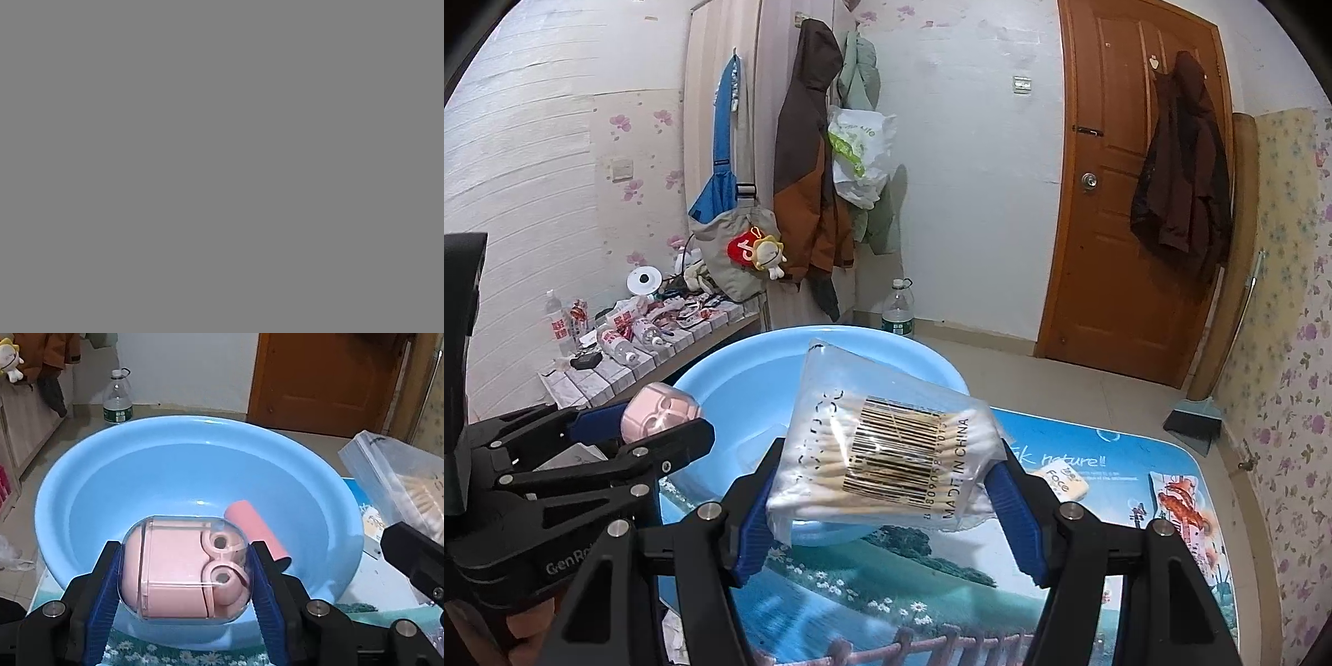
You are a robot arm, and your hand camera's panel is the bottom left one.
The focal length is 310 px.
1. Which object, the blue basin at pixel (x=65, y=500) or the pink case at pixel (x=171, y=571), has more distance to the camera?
the blue basin
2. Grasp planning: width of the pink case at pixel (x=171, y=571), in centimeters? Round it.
4 centimeters
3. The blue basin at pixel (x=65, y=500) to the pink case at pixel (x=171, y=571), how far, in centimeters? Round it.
17 centimeters
